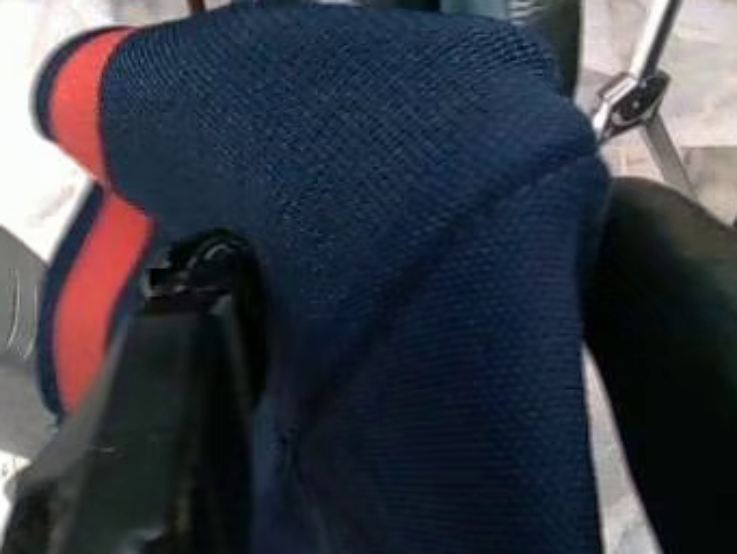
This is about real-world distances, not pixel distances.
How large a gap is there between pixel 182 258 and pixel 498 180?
0.034 m

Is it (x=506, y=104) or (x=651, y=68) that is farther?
(x=651, y=68)

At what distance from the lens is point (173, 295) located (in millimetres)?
82

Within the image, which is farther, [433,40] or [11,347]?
[11,347]

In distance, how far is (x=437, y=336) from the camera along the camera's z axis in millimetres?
75

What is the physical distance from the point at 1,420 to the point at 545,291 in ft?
1.096

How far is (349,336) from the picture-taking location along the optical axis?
0.081 m

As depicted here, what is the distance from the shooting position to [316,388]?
87 mm

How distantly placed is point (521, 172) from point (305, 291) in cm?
2.4

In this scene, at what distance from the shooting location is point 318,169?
0.264ft

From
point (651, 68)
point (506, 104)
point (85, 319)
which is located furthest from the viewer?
point (651, 68)

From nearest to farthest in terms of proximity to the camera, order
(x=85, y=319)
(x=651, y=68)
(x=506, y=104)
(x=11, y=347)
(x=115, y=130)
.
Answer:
(x=506, y=104)
(x=115, y=130)
(x=85, y=319)
(x=11, y=347)
(x=651, y=68)

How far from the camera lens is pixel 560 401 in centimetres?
7.4

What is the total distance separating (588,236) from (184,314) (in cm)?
3.7

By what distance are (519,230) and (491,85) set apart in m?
0.013

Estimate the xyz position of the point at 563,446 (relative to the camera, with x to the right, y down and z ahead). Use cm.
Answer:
(1.6, 1.4, 7.4)

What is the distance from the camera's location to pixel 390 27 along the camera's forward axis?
0.265 ft

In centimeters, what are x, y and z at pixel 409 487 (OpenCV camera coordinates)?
(0.4, 1.9, 8.0)

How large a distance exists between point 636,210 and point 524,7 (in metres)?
0.026

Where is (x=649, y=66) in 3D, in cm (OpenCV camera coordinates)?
(27.0, -20.2, 84.3)

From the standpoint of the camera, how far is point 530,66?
7.9 cm

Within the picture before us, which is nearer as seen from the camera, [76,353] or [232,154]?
[232,154]

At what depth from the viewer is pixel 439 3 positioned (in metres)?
0.094
